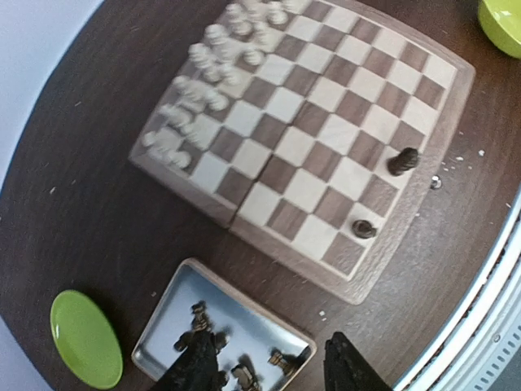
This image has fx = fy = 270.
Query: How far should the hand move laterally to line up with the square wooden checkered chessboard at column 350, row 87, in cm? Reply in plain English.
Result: Roughly 8 cm right for the square wooden checkered chessboard at column 350, row 87.
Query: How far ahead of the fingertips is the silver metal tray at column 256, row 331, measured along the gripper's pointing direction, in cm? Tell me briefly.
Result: 13 cm or so.
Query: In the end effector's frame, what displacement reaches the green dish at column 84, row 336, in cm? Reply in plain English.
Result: 27 cm left, 22 cm down and 13 cm forward from the fingertips.
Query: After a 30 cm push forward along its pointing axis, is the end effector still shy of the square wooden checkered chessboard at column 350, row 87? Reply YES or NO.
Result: NO.
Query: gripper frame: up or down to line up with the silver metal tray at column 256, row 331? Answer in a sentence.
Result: For pointing at the silver metal tray at column 256, row 331, the required vertical shift in gripper coordinates is down.
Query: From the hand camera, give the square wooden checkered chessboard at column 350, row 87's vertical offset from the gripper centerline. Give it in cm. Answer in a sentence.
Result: That's 9 cm up, gripper frame.
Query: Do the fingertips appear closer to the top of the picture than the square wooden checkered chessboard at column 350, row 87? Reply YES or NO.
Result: NO.
